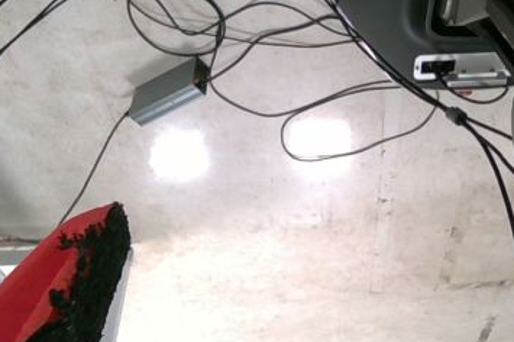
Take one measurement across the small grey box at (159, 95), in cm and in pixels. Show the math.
Real size ≈ 22.2 cm
Edge pixels: (129, 111), (208, 71)
Size in pixels = √((208 − 129)² + (111 − 71)²) = 89 px
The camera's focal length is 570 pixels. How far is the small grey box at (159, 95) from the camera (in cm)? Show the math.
Distance from the camera = focal length × real size / size in pixels = 570 × 22.2 / 89 = 142.2 cm
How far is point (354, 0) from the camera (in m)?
0.898
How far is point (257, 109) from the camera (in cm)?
151.1
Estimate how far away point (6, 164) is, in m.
1.642
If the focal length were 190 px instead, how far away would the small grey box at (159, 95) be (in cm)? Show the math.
Distance from the camera = focal length × real size / size in pixels = 190 × 22.2 / 89 = 47.4 cm
